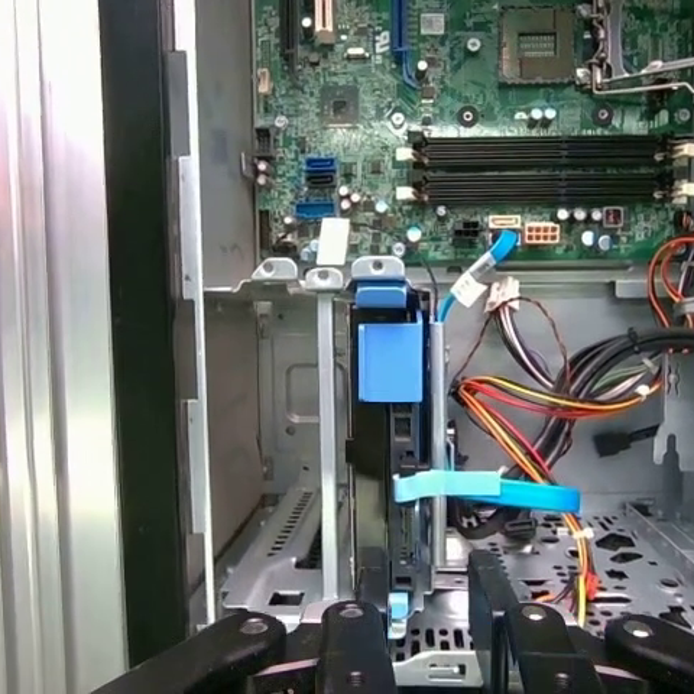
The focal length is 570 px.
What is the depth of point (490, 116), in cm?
31.8
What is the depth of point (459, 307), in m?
0.338
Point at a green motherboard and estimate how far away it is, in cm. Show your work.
Position in the image: (422, 122)
Edges: (256, 133), (691, 133)
Size in the image = 691 - 256 = 435 px
Actual size ≈ 24.0 cm
Depth = focal length * actual size / size in the image = 570 * 24.0 / 435 = 31.4 cm
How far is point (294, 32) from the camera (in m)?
0.311
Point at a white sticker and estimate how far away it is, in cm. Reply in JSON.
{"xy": [336, 227], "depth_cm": 27.0}
